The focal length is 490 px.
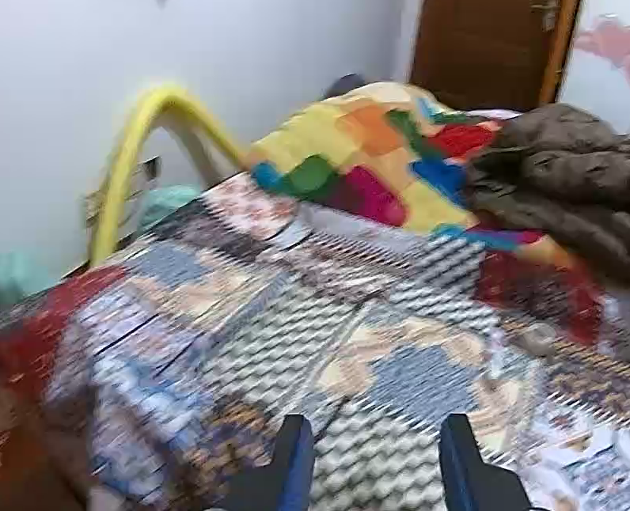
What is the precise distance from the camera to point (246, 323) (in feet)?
1.863

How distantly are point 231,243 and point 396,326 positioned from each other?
296mm

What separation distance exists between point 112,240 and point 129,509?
0.990 meters

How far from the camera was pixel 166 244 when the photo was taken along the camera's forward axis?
27.40 inches

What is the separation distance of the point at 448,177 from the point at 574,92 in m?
1.508

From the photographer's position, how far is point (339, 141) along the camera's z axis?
932mm

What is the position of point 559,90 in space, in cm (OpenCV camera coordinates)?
(111.1, -80.7, 198.6)

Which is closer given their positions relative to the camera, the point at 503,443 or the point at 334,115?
the point at 503,443

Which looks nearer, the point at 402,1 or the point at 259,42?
the point at 259,42

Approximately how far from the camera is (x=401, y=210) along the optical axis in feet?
2.797

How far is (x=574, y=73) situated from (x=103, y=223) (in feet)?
6.601

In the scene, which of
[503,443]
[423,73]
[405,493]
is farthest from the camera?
[423,73]

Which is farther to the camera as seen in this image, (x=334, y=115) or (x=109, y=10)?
(x=109, y=10)

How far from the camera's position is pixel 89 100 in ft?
3.816

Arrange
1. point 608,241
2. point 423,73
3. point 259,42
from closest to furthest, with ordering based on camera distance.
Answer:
point 608,241
point 259,42
point 423,73

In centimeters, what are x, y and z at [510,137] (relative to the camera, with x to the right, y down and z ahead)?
(35.4, -22.6, 82.9)

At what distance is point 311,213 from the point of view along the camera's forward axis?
88.2cm

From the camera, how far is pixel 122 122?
129.1cm

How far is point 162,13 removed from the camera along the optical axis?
4.128 feet

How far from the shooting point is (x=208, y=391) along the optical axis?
1.573 ft

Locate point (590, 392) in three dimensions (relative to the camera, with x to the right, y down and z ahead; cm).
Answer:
(32.8, 16.1, 49.9)

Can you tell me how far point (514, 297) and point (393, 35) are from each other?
8.268 feet

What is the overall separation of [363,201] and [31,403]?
628mm
